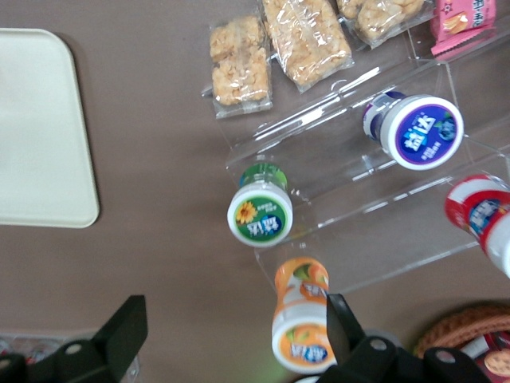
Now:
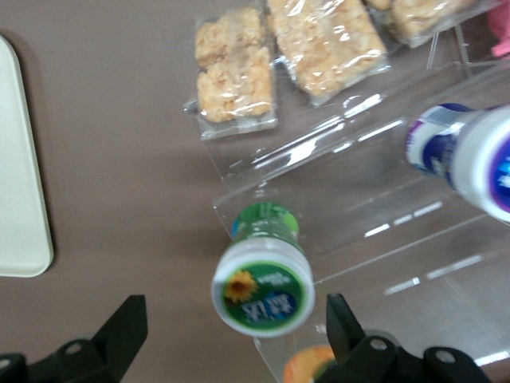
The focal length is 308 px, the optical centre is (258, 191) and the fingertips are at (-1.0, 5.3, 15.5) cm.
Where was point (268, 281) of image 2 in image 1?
[263, 208]
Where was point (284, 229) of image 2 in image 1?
[276, 179]
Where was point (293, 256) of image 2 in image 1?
[279, 193]
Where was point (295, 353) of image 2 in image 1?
[284, 262]
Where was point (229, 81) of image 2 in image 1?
[236, 74]
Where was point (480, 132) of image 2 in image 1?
[394, 112]
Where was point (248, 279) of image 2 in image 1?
[250, 207]
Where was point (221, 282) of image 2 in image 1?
[234, 210]
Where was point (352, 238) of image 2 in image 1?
[326, 191]
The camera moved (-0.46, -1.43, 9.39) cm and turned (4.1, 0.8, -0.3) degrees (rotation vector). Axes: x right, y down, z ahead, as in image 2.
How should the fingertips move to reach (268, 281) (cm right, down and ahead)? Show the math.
In image 1: (263, 208)
Lens distortion: small
With the camera's turn undone = (263, 208) rotated by (-4.1, -0.8, 0.3) degrees = (259, 230)
Parallax in y = 230 - 281 = -51 px
Pixels from centre = 230 - 191 = 39 px
Depth = (focal length * move down - pixels from centre * move ahead) / parallax = (308 * (-1.43) - 39 * 9.39) / (-51) = (-440.44 - 366.21) / (-51) = -806.65 / (-51) = 15.8 cm
Right of the camera = (x - centre x) * depth / focal length = (268 - 258) * 15.8 / 308 = 0.5 cm
Down from the camera = (y - centre y) * depth / focal length = (281 - 191) * 15.8 / 308 = 4.6 cm
Offset = (right, down, depth) - fingertips = (0.5, 4.6, 15.8) - (-1.0, 5.3, 15.5) = (1.5, -0.7, 0.3) cm
Between the fingers? yes
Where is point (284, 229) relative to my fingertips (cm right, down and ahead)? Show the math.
In image 1: (276, 179)
Lens distortion: small
With the camera's turn undone = (276, 179) rotated by (-4.1, -0.8, 0.3) degrees = (272, 201)
Parallax in y = 201 - 229 = -28 px
Pixels from centre = 201 - 191 = 10 px
Depth = (focal length * move down - pixels from centre * move ahead) / parallax = (308 * (-1.43) - 10 * 9.39) / (-28) = (-440.44 - 93.9) / (-28) = -534.34 / (-28) = 19.1 cm
Right of the camera = (x - centre x) * depth / focal length = (284 - 258) * 19.1 / 308 = 1.6 cm
Down from the camera = (y - centre y) * depth / focal length = (229 - 191) * 19.1 / 308 = 2.4 cm
Offset = (right, down, depth) - fingertips = (1.6, 2.4, 19.1) - (-1.0, 5.3, 15.5) = (2.6, -2.9, 3.6) cm
Between the fingers? no
